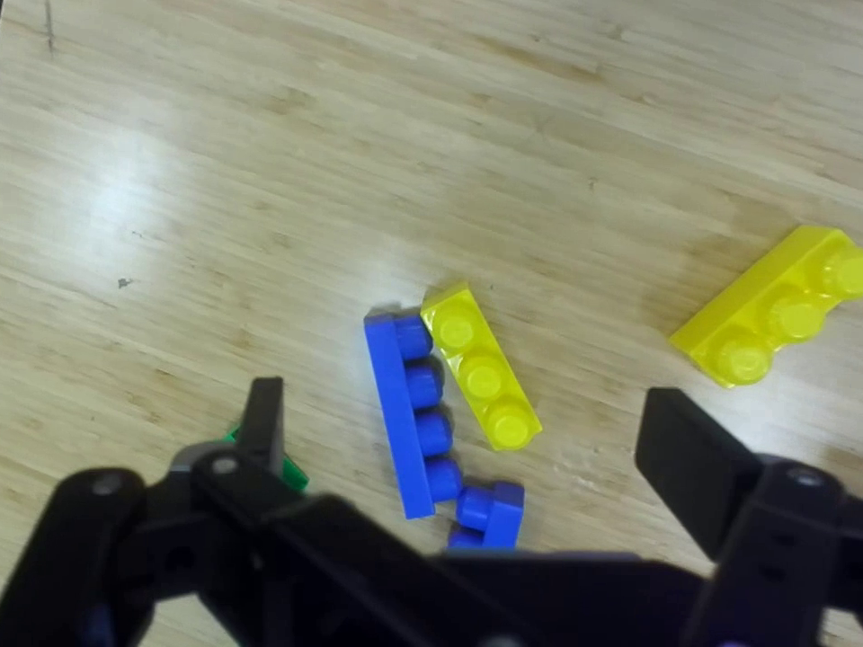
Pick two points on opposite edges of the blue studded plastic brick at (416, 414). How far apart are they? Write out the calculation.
Real size ~ 11.1 cm
Opposite edges: (395, 317), (435, 502)
Apparent size = sqrt((435 - 395)**2 + (502 - 317)**2) = 189 px
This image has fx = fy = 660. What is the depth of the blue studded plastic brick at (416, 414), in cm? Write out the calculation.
Distance from the camera = focal length * real size / apparent size = 660 * 11.1 / 189 = 38.8 cm
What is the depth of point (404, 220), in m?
0.41
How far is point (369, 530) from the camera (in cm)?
9.2
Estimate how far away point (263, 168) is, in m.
0.42
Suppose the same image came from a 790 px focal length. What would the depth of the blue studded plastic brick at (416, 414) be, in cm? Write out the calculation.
Distance from the camera = focal length * real size / apparent size = 790 * 11.1 / 189 = 46.4 cm
